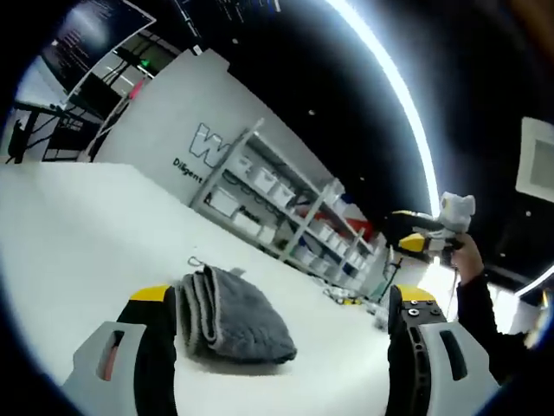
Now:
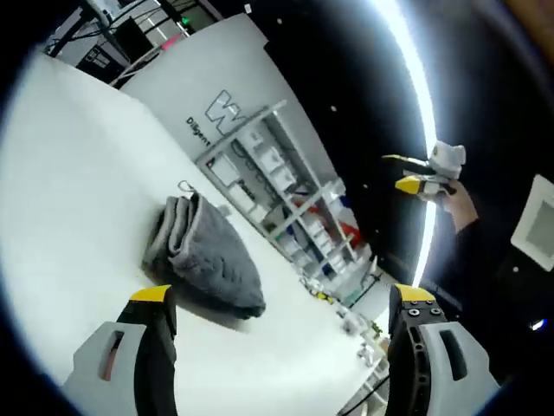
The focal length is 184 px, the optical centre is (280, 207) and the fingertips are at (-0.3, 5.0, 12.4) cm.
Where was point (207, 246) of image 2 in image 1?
[234, 321]
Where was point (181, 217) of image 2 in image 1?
[203, 299]
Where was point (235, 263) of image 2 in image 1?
[261, 324]
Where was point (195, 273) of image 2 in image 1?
[232, 350]
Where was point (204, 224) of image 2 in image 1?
[224, 297]
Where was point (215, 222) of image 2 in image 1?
[233, 289]
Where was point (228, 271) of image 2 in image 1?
[258, 336]
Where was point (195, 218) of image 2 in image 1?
[215, 297]
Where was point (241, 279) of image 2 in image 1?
[270, 337]
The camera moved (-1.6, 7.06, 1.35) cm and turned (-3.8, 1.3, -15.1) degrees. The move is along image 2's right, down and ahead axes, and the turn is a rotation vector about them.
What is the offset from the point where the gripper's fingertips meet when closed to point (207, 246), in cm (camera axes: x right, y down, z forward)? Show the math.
In image 1: (234, 321)
Lens distortion: too large to triangulate
Depth: about 19.1 cm
Right of the camera: about -8.1 cm
Down from the camera: about 4.4 cm
Offset = (right, down, depth) - fingertips = (-8.1, 4.4, 19.1) - (-0.3, 5.0, 12.4) = (-7.8, -0.6, 6.7) cm
Between the fingers? no
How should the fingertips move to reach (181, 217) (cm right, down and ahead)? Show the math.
In image 1: (203, 299)
Lens distortion: too large to triangulate
Depth: about 21.9 cm
Right of the camera: about -13.1 cm
Down from the camera: about 1.3 cm
Offset = (right, down, depth) - fingertips = (-13.1, 1.3, 21.9) - (-0.3, 5.0, 12.4) = (-12.8, -3.7, 9.5) cm
Between the fingers? no
